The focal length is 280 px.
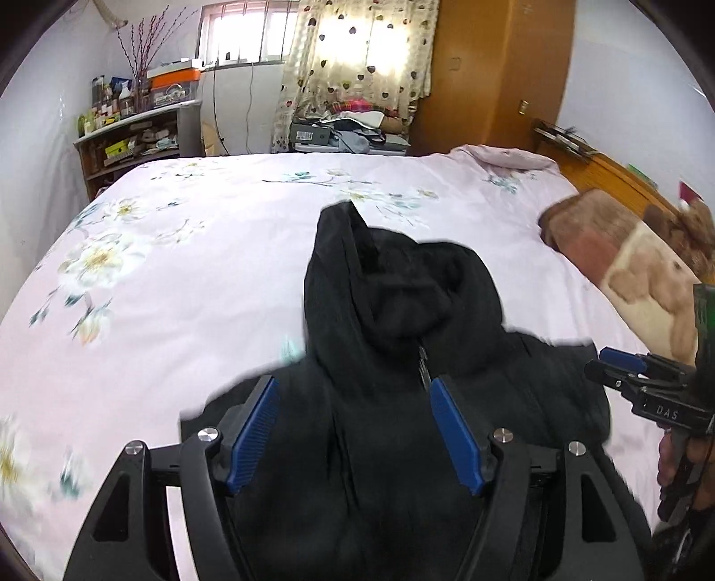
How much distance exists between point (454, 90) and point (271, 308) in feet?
5.15

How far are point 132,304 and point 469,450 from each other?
43.8 cm

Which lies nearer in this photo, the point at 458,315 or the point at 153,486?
the point at 153,486

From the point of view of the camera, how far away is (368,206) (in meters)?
0.61

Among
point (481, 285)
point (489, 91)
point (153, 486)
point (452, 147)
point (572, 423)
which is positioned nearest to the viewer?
point (153, 486)

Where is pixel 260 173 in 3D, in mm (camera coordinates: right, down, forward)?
(-272, -395, 706)

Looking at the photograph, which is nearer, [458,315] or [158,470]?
[158,470]

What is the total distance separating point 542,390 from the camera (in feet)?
0.87

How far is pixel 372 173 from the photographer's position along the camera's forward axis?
0.80 m

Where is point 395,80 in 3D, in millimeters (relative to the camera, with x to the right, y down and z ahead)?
(273, -1443, 1286)

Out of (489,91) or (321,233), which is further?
(489,91)

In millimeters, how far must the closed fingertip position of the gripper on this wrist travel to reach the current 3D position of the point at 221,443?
73

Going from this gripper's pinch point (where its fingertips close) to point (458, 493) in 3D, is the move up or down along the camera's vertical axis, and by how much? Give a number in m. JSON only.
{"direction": "down", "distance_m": 0.123}

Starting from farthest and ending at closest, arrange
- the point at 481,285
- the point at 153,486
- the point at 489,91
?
the point at 489,91, the point at 481,285, the point at 153,486

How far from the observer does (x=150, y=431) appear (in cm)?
20.8

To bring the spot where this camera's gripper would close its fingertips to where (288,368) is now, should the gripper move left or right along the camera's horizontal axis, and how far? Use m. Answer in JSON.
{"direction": "left", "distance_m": 0.066}

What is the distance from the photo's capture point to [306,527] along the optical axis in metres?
0.16

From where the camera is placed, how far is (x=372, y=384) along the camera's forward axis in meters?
0.27

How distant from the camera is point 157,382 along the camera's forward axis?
0.811 feet

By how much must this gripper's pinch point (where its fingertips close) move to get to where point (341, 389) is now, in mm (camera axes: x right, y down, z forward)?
(-11, 49, 137)

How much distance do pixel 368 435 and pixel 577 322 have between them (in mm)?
496

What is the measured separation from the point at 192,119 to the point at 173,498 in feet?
5.66

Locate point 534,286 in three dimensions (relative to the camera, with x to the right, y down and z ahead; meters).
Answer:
(0.383, -0.044, 0.482)

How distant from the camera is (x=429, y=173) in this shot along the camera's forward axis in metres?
0.88

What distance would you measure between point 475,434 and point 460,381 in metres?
0.23

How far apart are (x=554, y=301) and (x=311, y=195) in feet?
1.98

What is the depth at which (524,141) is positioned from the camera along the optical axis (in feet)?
3.36
